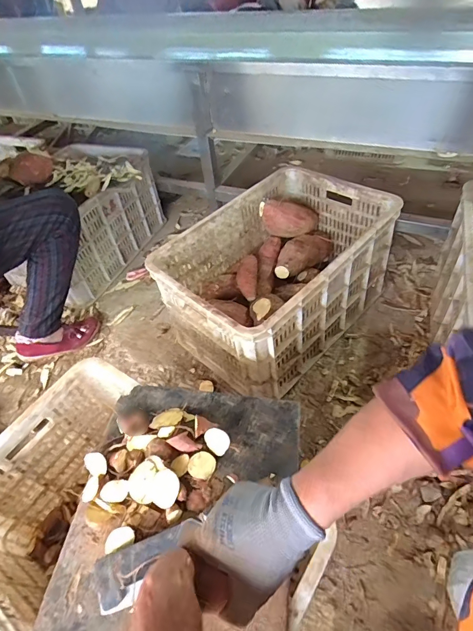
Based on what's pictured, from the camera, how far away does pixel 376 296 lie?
40.59 inches

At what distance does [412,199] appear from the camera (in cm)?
135.2

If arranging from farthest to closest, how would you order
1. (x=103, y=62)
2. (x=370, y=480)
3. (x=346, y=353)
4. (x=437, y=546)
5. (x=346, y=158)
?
(x=346, y=158)
(x=103, y=62)
(x=346, y=353)
(x=437, y=546)
(x=370, y=480)

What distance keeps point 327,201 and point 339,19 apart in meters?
0.748

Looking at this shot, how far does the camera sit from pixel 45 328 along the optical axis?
0.991m

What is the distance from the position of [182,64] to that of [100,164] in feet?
1.226

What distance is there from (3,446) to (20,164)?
825mm

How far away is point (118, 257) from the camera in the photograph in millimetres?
1225

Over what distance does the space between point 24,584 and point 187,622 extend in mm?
495

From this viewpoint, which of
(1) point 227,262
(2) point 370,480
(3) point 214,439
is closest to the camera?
(2) point 370,480

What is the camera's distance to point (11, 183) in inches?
44.01

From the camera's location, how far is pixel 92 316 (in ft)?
3.689

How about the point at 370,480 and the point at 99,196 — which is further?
the point at 99,196

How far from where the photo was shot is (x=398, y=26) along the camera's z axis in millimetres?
1258

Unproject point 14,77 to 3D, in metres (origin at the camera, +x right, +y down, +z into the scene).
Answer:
(-0.810, -0.870, 1.364)

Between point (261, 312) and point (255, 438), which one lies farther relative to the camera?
point (261, 312)

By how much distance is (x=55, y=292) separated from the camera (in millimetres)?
951

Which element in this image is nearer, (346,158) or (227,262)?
(227,262)

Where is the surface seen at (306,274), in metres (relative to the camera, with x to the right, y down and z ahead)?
(0.188, -0.109, 1.003)

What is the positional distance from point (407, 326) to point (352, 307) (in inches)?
5.58

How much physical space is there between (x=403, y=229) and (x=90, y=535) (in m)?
1.052

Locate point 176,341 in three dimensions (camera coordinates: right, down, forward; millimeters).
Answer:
(-164, 72, 1018)

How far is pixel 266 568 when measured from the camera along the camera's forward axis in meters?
0.319
